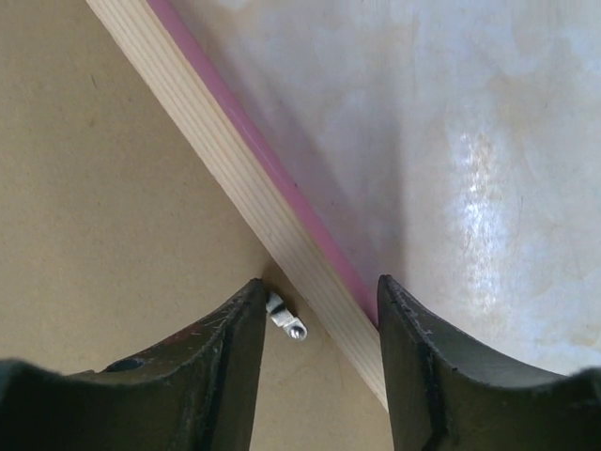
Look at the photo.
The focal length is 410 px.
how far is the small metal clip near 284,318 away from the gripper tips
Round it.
2cm.
